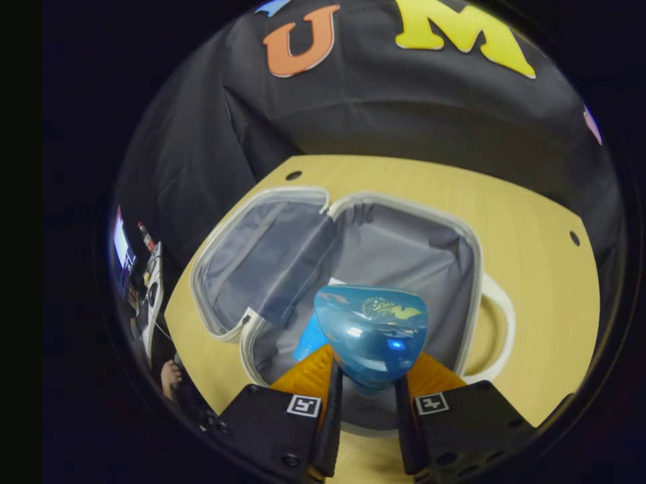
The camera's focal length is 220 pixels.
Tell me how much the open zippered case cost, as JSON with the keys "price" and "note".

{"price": null, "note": "The price can't be told from the photo."}

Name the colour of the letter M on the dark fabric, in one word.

Yellow

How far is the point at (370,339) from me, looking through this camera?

Maybe 8.4cm.

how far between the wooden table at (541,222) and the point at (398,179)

Looks like 34.6cm.

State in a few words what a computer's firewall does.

Filters network traffic to block unwanted connections.

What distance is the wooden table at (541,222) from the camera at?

Somewhere near 28.4cm.

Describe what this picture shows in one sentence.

A gripper with orange fingers holds a shiny blue object over an open grey case on a light wooden table, with dark fabric and colourful letters behind it.

